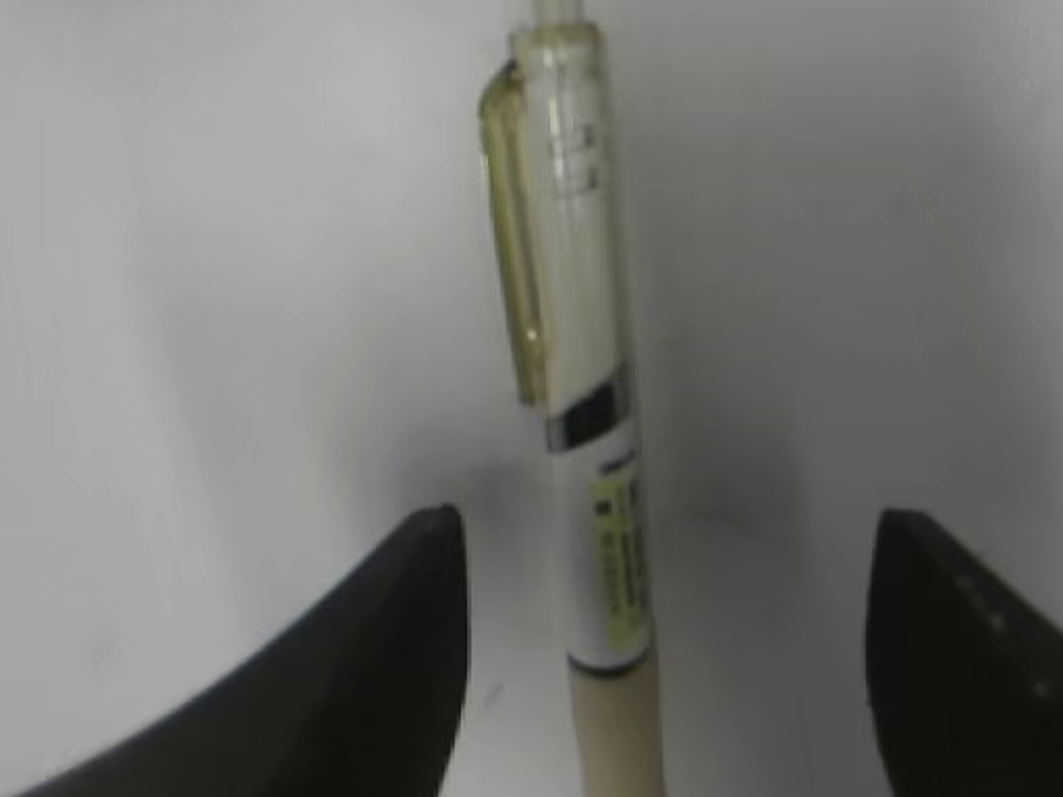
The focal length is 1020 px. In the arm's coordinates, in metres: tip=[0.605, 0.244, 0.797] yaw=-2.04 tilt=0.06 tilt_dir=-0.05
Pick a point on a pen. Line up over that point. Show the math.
Pen: at (582, 391)
Going straight down, the gripper lands at: (663, 499)
Gap right in the image ≈ -0.010 m
Gap up in the image ≈ 0.018 m
Image right, in the arm's axes = (cos(yaw), sin(yaw)) = (cos(-2.04), sin(-2.04)) = (-0.452, -0.892)
Image up, in the arm's axes = (-sin(yaw), cos(yaw)) = (0.892, -0.452)
Move = gap right · image right + gap up · image up = -0.010 · (-0.452, -0.892) + 0.018 · (0.892, -0.452) = (0.021, 0.001) m
Goal = tip + move = (0.605, 0.244) + (0.021, 0.001) = (0.626, 0.245) m
Distance to move = √(0.021² + 0.001²) = 0.021 m
Lined up to begin with (within 0.02 m)? 0.021 ≥ 0.02, so no
